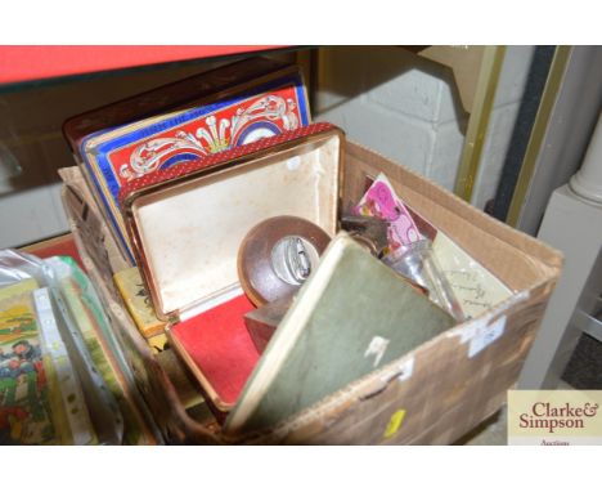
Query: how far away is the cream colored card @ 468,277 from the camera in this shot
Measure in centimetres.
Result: 74.9
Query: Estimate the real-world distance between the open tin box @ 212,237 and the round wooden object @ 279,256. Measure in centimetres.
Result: 7.3
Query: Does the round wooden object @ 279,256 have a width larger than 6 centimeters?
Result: yes
